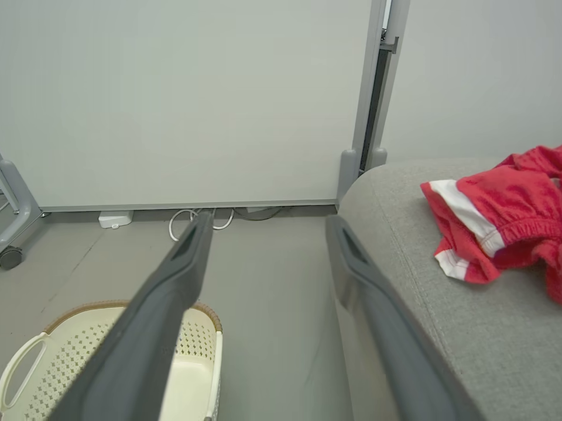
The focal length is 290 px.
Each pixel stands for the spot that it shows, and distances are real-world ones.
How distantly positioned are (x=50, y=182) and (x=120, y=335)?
964 millimetres

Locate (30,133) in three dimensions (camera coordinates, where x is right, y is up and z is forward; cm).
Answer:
(-64.9, 20.0, 69.4)

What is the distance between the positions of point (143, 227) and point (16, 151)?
38.7cm

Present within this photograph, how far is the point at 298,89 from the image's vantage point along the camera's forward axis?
0.66 m

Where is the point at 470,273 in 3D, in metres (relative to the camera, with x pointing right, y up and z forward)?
(0.166, -0.055, 0.253)

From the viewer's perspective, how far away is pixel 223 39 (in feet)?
1.94

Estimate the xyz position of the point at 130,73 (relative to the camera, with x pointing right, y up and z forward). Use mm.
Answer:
(-340, 311, 622)

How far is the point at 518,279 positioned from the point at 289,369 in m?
0.42

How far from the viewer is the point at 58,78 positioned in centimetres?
61.9

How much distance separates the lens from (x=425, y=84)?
2.156 feet

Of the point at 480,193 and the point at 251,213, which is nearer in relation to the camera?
the point at 480,193

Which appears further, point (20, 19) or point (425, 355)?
point (20, 19)

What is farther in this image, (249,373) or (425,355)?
(249,373)

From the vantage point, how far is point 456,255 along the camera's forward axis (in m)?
0.28

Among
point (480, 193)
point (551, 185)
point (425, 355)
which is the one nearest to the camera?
point (425, 355)

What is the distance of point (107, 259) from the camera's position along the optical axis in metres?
0.76

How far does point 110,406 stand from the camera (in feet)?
0.17

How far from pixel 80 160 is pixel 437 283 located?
0.86 metres

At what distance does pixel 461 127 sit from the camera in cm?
72.0

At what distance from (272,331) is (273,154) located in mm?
432

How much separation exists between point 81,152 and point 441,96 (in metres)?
0.92

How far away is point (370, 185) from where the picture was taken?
443 mm

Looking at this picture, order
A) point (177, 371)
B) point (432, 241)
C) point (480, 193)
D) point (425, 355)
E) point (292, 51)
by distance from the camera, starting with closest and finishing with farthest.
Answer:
point (425, 355) → point (480, 193) → point (432, 241) → point (177, 371) → point (292, 51)
